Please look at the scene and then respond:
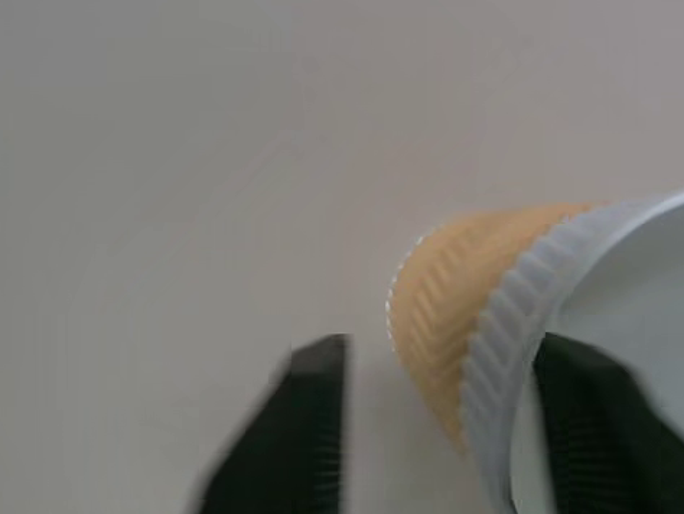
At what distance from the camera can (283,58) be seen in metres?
0.154

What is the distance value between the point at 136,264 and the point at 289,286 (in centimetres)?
4.1

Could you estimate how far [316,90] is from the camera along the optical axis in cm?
15.7

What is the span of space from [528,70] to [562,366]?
118 mm

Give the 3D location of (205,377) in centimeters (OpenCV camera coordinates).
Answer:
(-3.8, 3.4, 16.0)

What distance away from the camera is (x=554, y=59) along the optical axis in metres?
0.171

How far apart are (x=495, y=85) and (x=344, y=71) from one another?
0.149 feet

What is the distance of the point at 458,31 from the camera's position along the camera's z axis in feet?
0.535

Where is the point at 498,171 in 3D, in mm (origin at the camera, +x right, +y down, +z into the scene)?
(47, -26, 171)

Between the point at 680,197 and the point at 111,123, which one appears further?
the point at 111,123

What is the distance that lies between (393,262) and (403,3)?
0.071 m

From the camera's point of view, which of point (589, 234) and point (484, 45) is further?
point (484, 45)

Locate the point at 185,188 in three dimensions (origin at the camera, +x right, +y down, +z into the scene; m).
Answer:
(-0.041, -0.018, 0.153)

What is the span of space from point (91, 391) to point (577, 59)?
170 millimetres

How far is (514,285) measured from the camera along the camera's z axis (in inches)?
3.28

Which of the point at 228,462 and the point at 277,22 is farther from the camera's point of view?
the point at 277,22

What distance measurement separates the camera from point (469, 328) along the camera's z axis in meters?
0.102

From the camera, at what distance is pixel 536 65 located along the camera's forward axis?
17.0cm

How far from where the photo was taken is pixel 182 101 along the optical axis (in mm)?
150

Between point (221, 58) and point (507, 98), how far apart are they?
0.082 m

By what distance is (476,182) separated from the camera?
0.170 meters
